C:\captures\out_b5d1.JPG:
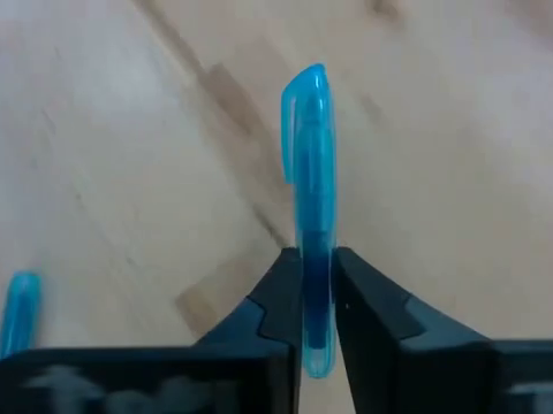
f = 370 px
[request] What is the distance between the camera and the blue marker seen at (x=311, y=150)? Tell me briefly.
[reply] 11.0 centimeters.
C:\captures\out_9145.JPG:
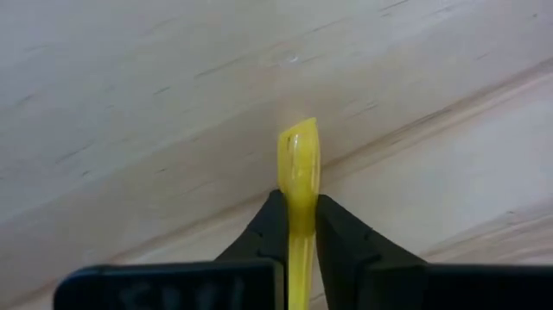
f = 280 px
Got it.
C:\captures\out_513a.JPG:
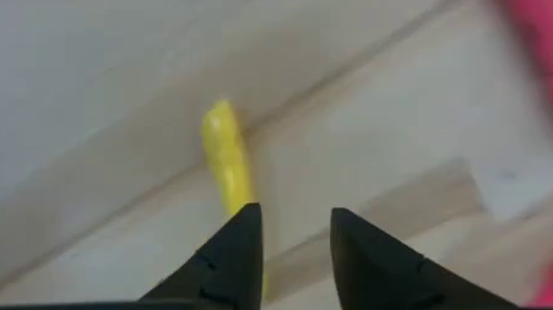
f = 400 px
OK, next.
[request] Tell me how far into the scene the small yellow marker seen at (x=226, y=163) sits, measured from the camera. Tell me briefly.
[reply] Close to 15.3 centimeters.
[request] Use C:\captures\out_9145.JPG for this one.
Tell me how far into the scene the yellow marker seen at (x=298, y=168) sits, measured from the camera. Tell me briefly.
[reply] The yellow marker seen at (x=298, y=168) sits about 9.3 centimeters away.
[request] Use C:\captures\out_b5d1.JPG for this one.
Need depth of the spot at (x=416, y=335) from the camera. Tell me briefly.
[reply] Roughly 6.0 centimeters.
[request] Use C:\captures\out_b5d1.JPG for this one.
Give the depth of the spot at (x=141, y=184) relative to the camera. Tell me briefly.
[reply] Somewhere near 14.3 centimeters.
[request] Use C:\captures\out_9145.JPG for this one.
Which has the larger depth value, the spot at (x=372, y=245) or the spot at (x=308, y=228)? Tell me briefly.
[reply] My answer is the spot at (x=308, y=228).
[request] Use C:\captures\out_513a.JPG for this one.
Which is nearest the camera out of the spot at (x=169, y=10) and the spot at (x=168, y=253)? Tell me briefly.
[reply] That would be the spot at (x=169, y=10).
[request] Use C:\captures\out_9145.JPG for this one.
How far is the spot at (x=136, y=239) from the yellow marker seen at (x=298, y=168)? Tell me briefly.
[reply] 6.3 centimeters or so.
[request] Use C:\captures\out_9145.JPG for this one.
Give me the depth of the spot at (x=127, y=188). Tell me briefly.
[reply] I'd estimate 9.3 centimeters.
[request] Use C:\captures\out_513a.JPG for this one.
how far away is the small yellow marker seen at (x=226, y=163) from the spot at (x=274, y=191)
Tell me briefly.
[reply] Roughly 2.4 centimeters.
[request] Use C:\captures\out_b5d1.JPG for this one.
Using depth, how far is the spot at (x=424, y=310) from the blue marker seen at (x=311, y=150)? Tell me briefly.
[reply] My estimate is 5.7 centimeters.
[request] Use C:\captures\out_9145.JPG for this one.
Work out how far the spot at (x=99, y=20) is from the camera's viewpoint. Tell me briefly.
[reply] Its depth is about 7.9 centimeters.
